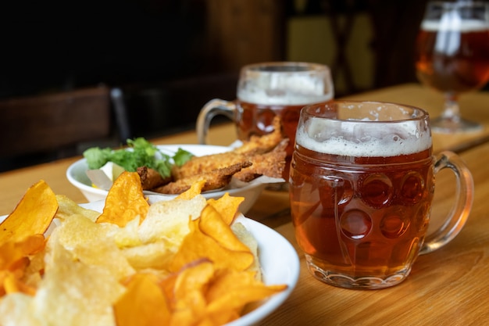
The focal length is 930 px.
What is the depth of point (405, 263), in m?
0.711
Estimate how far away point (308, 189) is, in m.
0.705
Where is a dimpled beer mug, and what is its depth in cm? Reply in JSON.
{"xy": [369, 191], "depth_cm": 68.5}
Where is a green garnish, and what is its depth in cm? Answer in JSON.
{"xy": [137, 157], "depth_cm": 85.0}
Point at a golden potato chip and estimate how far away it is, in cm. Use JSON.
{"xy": [92, 245], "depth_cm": 61.5}
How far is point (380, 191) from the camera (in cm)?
68.5
